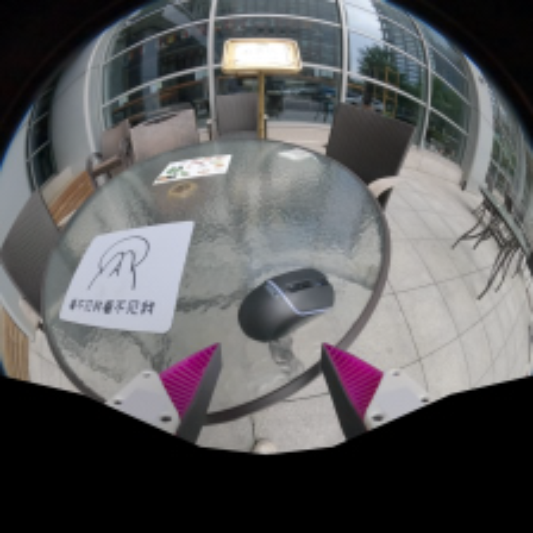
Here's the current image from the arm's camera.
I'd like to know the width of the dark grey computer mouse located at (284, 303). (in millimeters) 56mm.
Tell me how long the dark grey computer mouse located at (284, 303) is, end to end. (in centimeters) 11.0cm.
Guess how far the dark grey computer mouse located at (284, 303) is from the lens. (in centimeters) 21.1cm.
